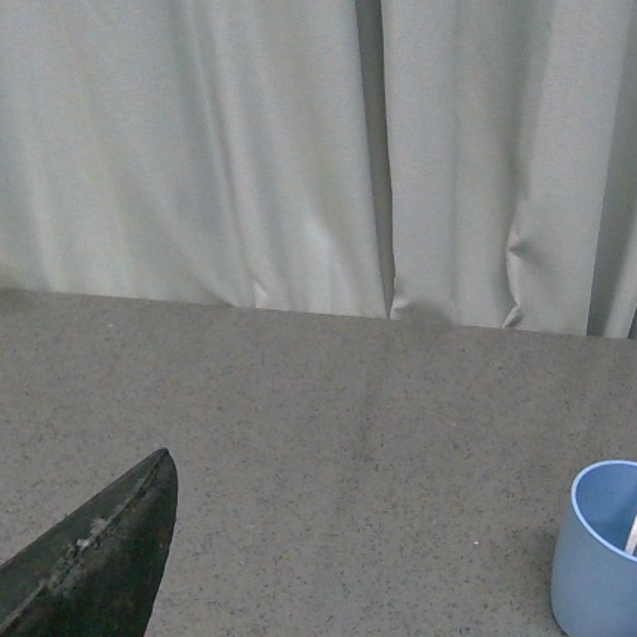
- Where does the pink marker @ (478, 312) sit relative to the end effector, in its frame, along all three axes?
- pink marker not found
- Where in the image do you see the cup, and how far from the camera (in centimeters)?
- (614, 563), 30.9 cm
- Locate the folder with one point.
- no folder visible
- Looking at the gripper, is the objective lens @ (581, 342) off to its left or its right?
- no objective lens visible
